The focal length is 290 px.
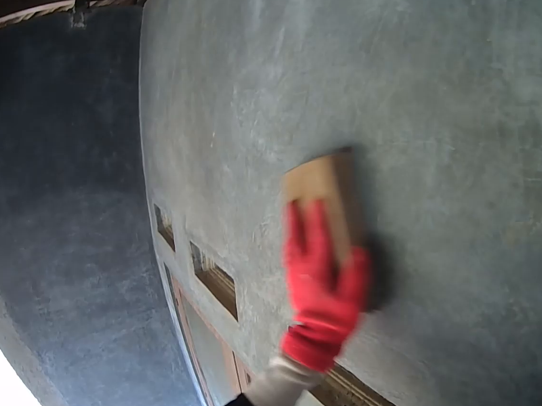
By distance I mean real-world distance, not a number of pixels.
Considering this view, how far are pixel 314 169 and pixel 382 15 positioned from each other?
186 millimetres

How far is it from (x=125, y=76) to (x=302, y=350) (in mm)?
1406

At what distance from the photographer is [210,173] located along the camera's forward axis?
652 mm

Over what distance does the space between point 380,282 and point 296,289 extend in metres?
0.096

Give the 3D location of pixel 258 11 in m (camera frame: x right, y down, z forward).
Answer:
(-0.032, -0.319, 0.410)

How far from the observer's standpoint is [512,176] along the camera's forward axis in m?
0.171

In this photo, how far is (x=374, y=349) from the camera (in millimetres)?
323

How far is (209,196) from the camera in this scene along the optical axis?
68.6cm

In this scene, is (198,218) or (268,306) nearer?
(268,306)

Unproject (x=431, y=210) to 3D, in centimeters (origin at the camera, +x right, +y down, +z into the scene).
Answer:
(14.6, 0.4, 24.1)

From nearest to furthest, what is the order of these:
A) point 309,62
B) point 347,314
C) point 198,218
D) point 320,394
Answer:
point 347,314, point 309,62, point 320,394, point 198,218

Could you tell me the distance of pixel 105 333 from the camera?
1364mm

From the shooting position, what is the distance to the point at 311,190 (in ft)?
1.035

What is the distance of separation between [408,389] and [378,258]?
0.590ft

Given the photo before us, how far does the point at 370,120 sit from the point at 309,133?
0.098 meters

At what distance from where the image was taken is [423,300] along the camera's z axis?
0.259m

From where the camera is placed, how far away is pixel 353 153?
307 mm

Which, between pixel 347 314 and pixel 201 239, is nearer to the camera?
pixel 347 314

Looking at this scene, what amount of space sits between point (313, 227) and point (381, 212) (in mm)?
73

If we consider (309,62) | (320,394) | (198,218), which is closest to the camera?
(309,62)

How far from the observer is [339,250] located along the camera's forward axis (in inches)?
11.50

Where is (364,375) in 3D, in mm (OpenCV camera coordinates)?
(127, 241, 344)
